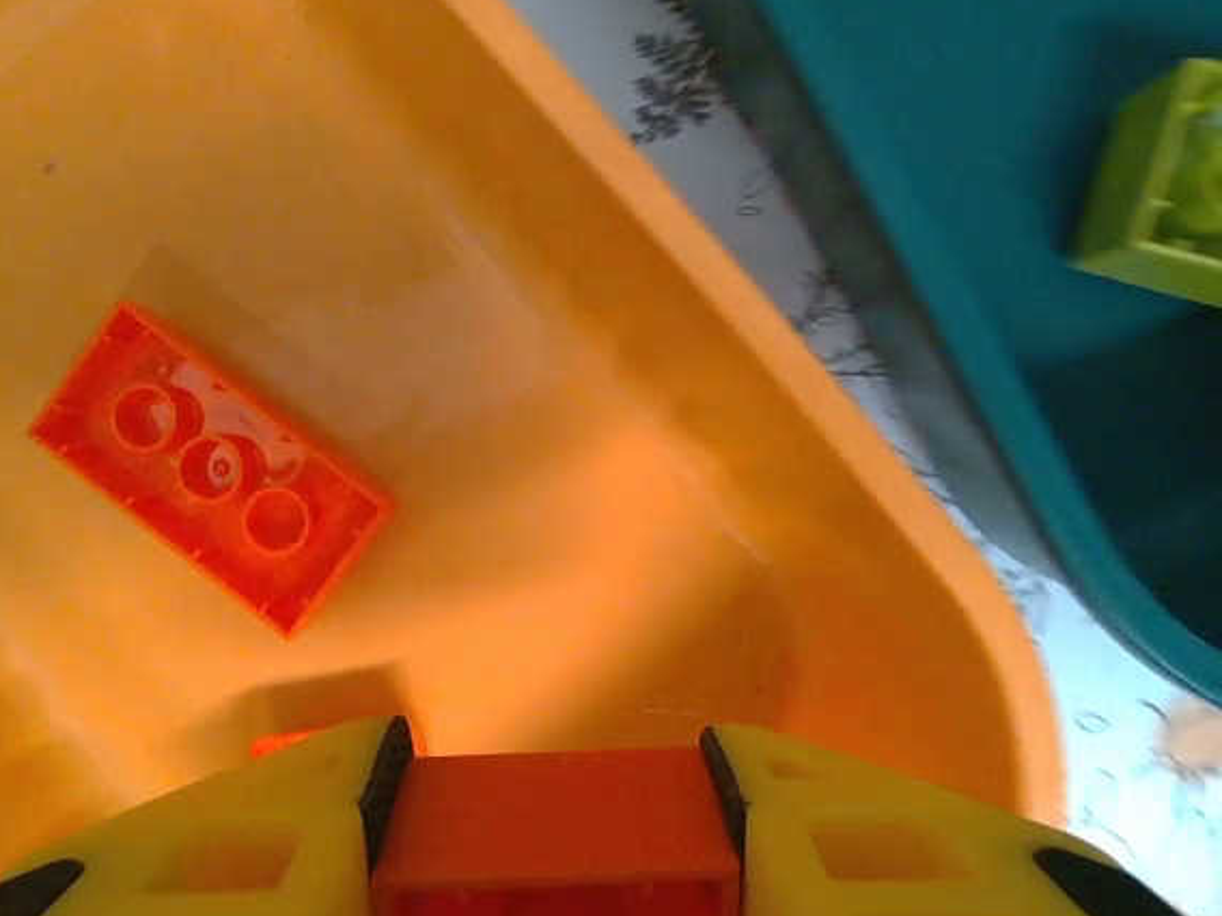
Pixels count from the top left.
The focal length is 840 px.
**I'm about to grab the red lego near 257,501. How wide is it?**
3.2 cm

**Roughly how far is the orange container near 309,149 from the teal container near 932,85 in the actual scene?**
12.0 cm

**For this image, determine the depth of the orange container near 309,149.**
16.6 cm

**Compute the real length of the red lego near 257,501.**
6.4 cm

